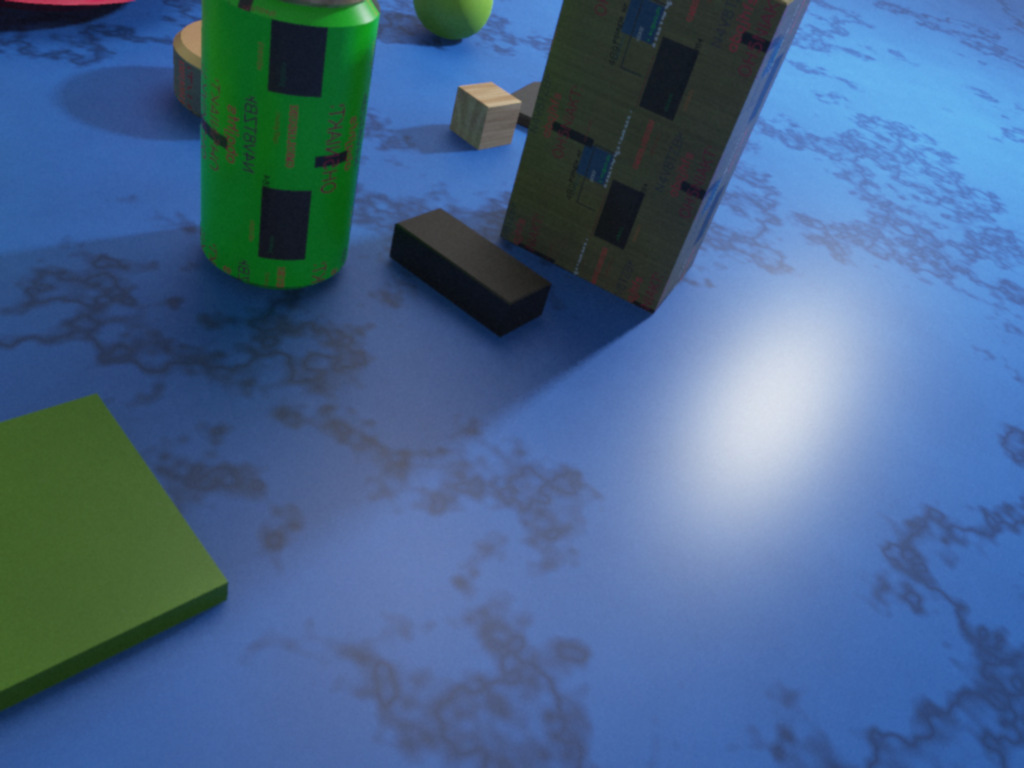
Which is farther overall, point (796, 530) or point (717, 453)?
point (717, 453)

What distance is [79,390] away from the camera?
31.0 cm

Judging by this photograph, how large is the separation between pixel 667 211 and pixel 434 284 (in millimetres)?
117

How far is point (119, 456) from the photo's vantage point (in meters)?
0.281

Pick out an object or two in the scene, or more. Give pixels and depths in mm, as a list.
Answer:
- box [469, 271]: 392 mm

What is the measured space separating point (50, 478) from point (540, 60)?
53.1 cm

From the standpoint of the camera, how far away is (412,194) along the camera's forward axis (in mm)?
474

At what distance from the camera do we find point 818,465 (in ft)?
1.248

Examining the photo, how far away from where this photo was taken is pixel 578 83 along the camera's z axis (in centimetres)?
39.7

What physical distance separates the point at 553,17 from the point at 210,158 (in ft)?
1.695

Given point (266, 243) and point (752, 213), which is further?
point (752, 213)

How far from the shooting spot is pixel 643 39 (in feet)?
1.225

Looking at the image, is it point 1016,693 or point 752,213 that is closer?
point 1016,693

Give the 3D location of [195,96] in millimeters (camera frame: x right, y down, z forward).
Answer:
(-174, -158, 468)

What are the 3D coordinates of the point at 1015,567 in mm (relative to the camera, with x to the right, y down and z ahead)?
(213, 78, 361)

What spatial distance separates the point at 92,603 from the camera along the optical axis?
241mm

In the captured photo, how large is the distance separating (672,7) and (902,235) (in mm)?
314

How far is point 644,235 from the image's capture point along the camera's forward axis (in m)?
0.420
